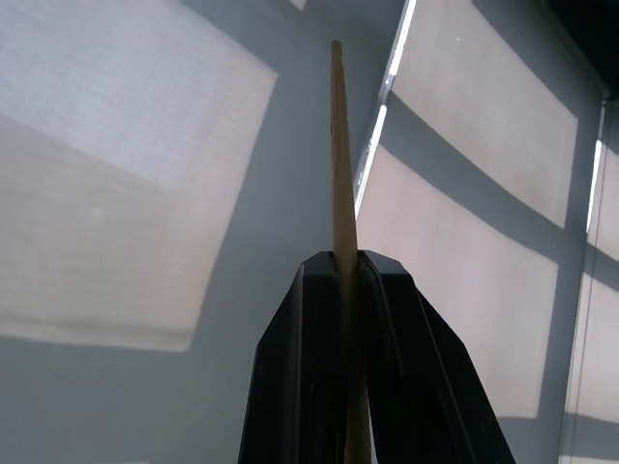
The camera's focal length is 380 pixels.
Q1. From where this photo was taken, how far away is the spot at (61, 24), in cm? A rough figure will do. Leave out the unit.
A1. 58

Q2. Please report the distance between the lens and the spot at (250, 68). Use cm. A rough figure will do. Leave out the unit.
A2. 73

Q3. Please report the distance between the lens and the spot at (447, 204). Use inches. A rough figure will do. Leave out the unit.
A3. 38

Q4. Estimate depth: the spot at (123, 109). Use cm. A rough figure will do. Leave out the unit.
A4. 62

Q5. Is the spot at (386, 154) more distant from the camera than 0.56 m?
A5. yes

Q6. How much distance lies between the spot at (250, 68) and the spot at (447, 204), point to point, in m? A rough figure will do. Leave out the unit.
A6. 0.57

